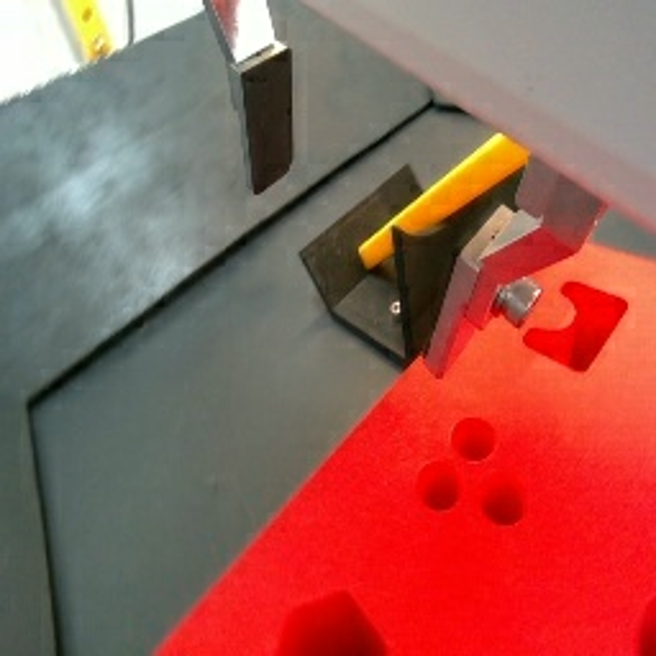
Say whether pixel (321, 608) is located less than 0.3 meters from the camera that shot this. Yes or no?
Yes
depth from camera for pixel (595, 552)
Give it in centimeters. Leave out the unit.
11.6
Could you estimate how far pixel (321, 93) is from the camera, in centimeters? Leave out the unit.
46.9
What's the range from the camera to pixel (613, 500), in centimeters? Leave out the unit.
12.3
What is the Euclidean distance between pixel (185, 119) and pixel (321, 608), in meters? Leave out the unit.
0.391
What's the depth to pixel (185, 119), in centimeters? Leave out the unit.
41.2
